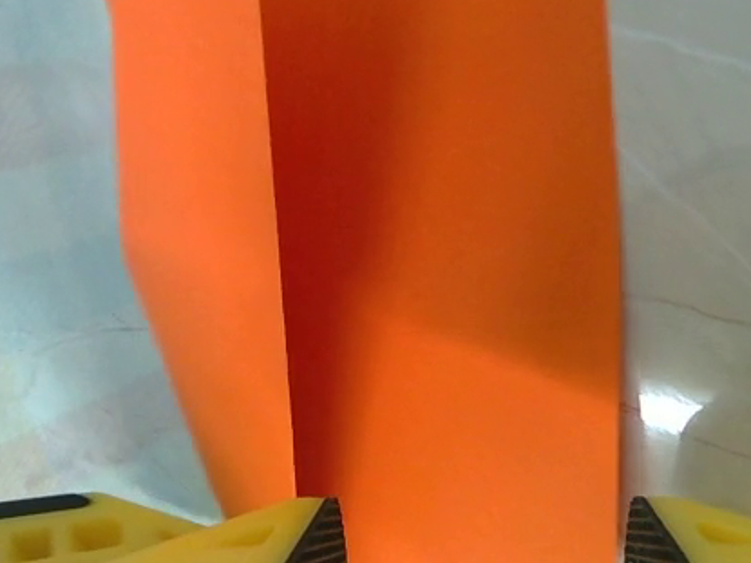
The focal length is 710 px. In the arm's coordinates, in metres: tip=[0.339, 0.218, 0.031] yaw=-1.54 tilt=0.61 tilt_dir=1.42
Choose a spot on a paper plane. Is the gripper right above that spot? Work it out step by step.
Paper plane: at (446, 281)
Where the gripper would land: (554, 461)
Gap right in the picture ≈ -0.018 m
Gap up in the picture ≈ 0.027 m
Picture right, in the arm's axes = (cos(yaw), sin(yaw)) = (cos(-1.54), sin(-1.54)) = (0.031, -1.000)
Picture up, in the arm's axes = (-sin(yaw), cos(yaw)) = (1.000, 0.031)
Move = gap right * picture right + gap up * picture up = -0.018 * (0.031, -1.000) + 0.027 * (1.000, 0.031) = (0.026, 0.019) m
New position = tip + move = (0.339, 0.218) + (0.026, 0.019) = (0.365, 0.237) m
Length of the move = sqrt(0.026^2 + 0.019^2) = 0.032 m
Lined up (within 0.02 m)? 0.032 >= 0.02, so no
